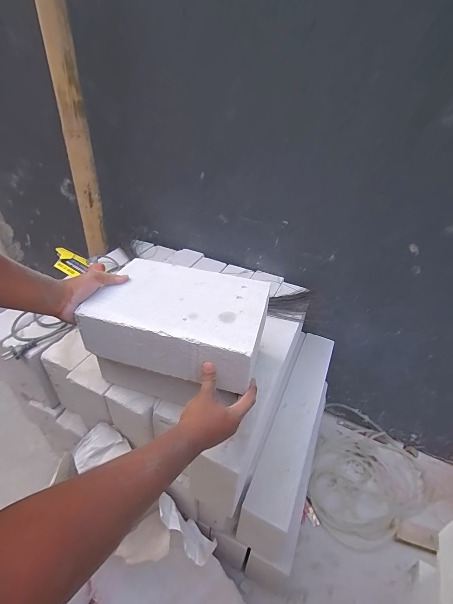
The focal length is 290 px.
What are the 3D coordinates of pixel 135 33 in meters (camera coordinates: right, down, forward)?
(-0.283, -0.835, 0.866)

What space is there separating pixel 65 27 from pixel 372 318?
118.3cm

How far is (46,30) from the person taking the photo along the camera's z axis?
28.95 inches

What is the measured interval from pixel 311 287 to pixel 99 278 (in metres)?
0.657

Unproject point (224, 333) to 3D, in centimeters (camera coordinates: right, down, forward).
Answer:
(-0.3, 4.7, 45.5)

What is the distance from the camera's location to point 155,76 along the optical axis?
0.894 metres

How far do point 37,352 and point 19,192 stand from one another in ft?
3.543

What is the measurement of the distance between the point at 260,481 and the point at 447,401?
2.258 feet

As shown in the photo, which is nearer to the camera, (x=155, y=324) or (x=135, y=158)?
(x=155, y=324)

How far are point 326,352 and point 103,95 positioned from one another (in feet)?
3.840

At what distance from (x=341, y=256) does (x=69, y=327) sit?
29.92 inches

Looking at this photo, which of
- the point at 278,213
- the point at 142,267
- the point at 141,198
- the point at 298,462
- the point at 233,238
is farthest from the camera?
the point at 141,198

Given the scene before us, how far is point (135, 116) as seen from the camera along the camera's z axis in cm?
98.2

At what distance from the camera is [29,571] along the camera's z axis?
0.718 feet

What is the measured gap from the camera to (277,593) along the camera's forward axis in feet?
2.670

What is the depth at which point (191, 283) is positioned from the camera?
1.841 ft

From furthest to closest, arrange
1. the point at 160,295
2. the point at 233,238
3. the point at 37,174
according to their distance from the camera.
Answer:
1. the point at 37,174
2. the point at 233,238
3. the point at 160,295

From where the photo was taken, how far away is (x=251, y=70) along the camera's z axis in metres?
0.714

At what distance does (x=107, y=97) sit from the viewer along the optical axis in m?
0.982

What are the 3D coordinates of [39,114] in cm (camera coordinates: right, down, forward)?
(-68.0, -68.4, 103.5)

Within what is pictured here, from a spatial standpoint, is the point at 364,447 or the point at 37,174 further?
the point at 37,174

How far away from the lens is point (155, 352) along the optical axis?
1.591 feet

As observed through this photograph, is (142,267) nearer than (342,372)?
Yes
